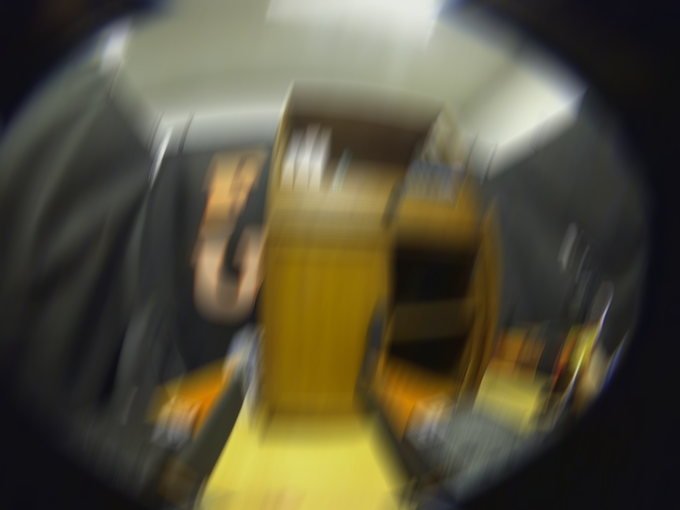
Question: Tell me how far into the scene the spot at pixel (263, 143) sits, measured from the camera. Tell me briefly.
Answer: Maybe 96.5 cm.

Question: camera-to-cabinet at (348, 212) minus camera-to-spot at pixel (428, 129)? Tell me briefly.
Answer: Roughly -27.7 cm.

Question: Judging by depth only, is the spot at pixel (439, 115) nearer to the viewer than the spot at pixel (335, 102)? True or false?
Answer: False.

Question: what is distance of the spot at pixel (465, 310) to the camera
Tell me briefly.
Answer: Approximately 57.2 cm.

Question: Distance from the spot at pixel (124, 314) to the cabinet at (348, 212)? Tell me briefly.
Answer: Looks like 91.7 cm.

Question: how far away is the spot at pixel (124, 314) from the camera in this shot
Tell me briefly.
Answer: 54.5 cm.

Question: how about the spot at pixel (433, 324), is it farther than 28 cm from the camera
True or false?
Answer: True.

